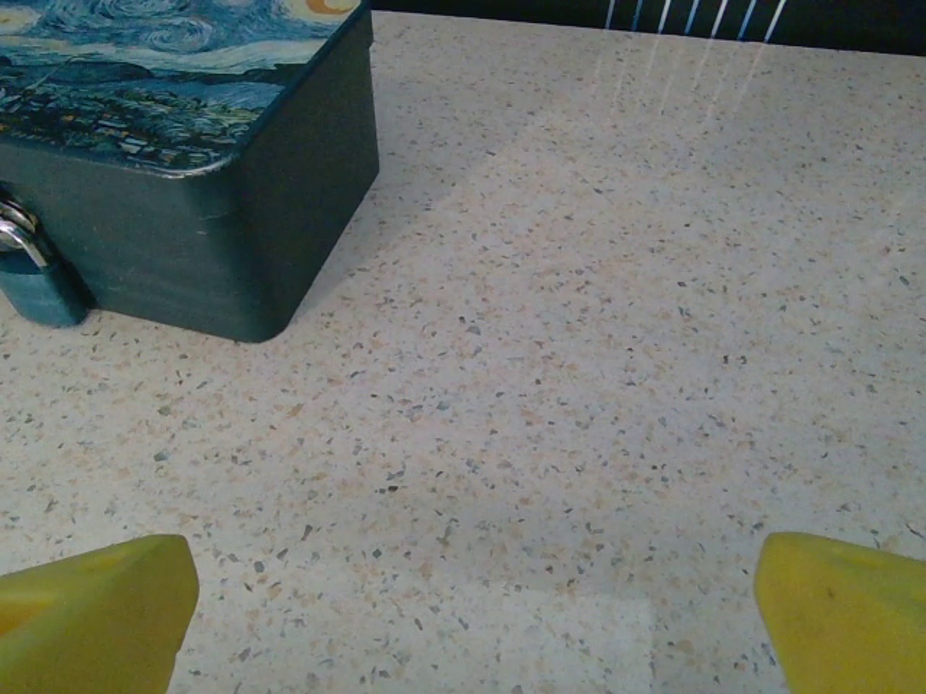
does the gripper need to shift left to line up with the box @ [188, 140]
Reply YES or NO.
YES
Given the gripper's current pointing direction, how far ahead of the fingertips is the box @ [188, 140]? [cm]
approx. 9.7 centimetres
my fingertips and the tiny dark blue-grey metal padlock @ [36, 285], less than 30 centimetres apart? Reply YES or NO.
YES
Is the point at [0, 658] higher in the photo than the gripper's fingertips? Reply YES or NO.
NO
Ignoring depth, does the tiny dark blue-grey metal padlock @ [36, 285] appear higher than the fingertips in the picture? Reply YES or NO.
YES
